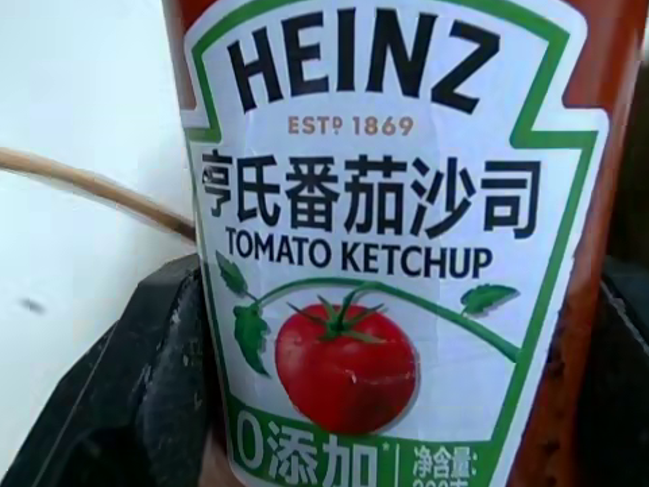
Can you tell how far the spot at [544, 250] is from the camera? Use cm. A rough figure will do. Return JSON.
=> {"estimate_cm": 6}
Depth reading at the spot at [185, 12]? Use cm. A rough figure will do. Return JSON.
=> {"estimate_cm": 6}
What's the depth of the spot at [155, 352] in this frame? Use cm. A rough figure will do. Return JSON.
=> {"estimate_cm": 7}
